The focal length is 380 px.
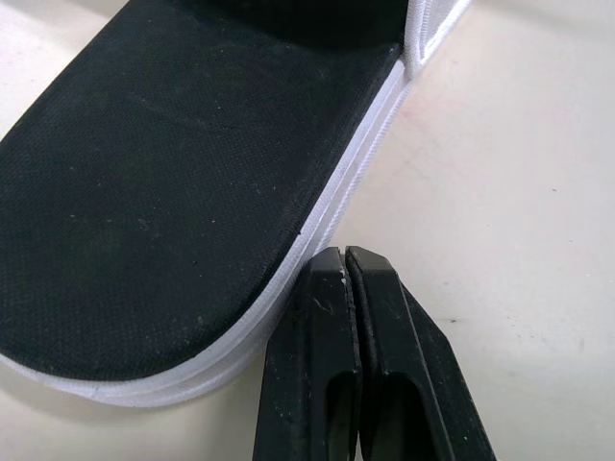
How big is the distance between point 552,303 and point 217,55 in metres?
0.116

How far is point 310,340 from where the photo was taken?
6.3 centimetres

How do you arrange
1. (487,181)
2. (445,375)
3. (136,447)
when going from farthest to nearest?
(487,181), (136,447), (445,375)

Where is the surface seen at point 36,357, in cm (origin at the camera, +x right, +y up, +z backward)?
(-5.2, -2.4, -7.2)

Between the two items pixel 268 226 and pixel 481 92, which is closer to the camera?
pixel 268 226

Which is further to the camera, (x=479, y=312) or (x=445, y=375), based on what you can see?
(x=479, y=312)

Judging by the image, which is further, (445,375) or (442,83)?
(442,83)

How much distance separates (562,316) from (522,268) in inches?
0.60

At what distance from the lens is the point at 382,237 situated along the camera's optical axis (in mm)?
106

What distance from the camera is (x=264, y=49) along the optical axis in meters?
0.109

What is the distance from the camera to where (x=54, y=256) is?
8.3 cm

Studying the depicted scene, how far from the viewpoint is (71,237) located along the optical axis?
0.085 m

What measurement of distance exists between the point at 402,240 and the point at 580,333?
51mm

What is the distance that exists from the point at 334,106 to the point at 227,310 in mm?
57

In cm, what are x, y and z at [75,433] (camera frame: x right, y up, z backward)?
(-5.3, -4.6, -8.5)

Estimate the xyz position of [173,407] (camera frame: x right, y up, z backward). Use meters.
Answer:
(-0.031, -0.041, -0.086)

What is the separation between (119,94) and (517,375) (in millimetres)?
128

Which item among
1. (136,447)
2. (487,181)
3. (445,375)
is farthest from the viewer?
(487,181)

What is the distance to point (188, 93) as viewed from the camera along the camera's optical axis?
0.104 metres

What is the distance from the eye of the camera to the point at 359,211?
0.109m

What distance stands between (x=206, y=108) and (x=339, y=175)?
0.136ft

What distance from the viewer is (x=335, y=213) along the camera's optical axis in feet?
0.311

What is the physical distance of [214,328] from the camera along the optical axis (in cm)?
7.1
